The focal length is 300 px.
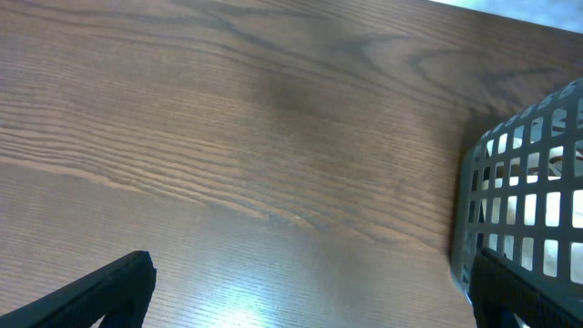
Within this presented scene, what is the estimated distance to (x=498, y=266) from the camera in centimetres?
7.8

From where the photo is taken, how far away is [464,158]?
1.307 ft

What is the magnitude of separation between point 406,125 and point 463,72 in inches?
4.72

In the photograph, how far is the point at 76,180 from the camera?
36.7 cm

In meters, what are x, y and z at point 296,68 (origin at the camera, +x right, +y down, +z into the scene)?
(0.004, -0.132, 0.408)

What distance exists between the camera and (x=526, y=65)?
428mm

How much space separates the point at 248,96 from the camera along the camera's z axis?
0.40 metres

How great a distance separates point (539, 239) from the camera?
0.23m

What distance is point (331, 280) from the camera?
14.35 inches

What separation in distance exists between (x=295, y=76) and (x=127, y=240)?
11.80 inches

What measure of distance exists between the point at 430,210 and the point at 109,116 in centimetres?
43.6

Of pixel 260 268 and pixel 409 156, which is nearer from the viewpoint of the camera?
pixel 260 268

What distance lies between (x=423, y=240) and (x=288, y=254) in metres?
0.17

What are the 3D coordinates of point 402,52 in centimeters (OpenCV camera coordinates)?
(15.6, -16.0, 42.1)

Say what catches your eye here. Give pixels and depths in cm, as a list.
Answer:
- basket (519, 193): 25.8 cm

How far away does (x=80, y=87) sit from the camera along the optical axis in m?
0.39

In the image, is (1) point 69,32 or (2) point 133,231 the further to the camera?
(1) point 69,32

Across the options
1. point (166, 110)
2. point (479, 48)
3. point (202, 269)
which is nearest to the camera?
point (202, 269)
